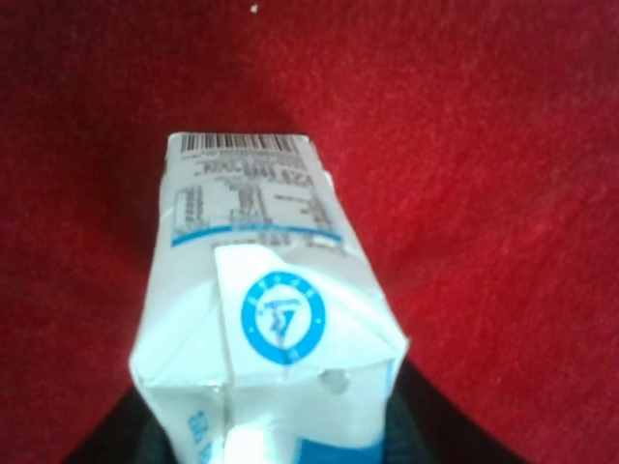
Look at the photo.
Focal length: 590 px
What is the direct line distance between pixel 582,66 and pixel 287,38, in centimeters? Answer in a sentence.
It's about 9.5 centimeters.
Find the depth of pixel 108,116. Report lengths in centimeters. Tell me briefly.
Depth: 17.6 centimeters.
closer to camera: pixel 287,38 or pixel 441,236? Answer in a sentence.
Pixel 287,38 sits closer.
In three-dimensional space, how far apart are pixel 596,114 and pixel 25,334, in centimeters? Tell me briefly.
20.4 centimeters or so.
What's the distance to pixel 545,164 from the camera position, in centimeters? Tell me briefly.
About 20.4 centimeters from the camera.
